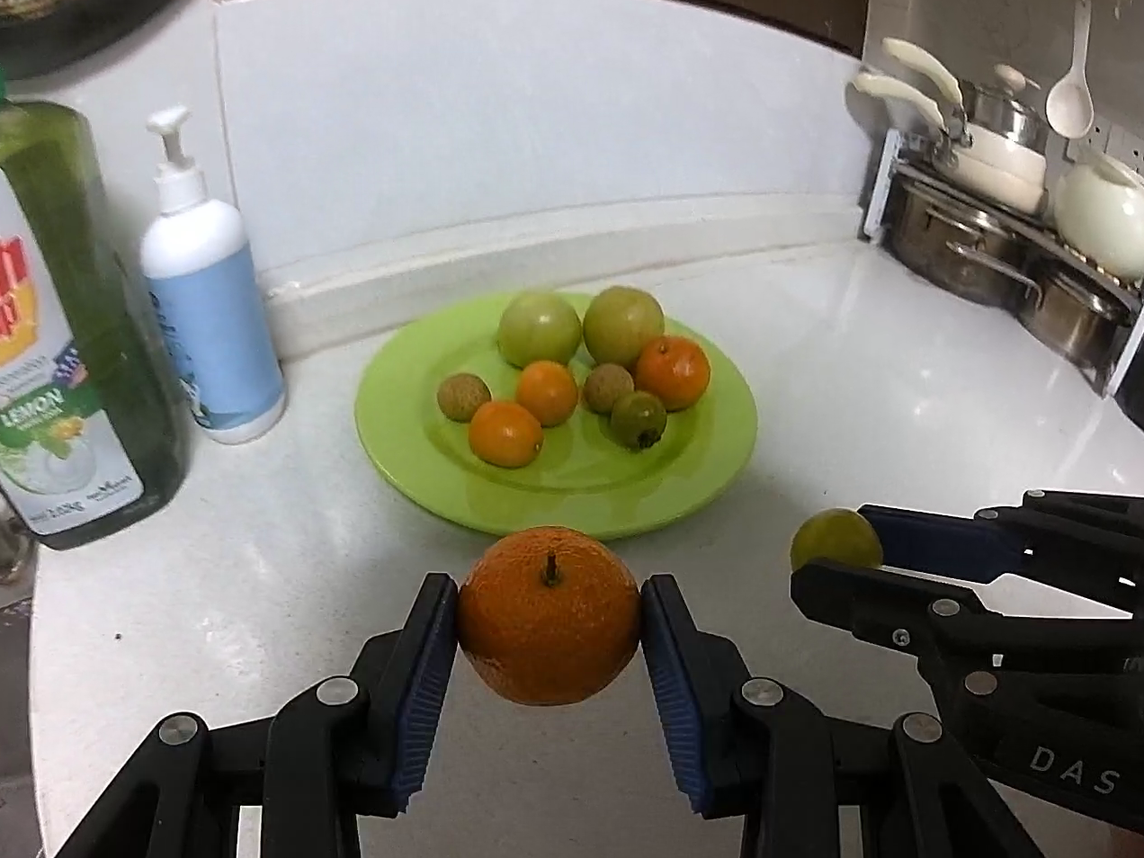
[request] To make the large orange near <545, 630>'s bounding box enclose the white pump bottle near <209, 306> as well, do you extend it on the right or left side?
[reply] Left.
[request] To keep the white pump bottle near <209, 306> in the shot while discarding one half, right or left, which half goes?
[reply] Right.
[request] Towing the white pump bottle near <209, 306> and the large orange near <545, 630> away from the lens together, is the white pump bottle near <209, 306> the trailing one?
[reply] No.
[request] Sorting objects by depth in ascending order, with depth measured from the camera, which comes last, the white pump bottle near <209, 306> or the large orange near <545, 630>?
[reply] The white pump bottle.
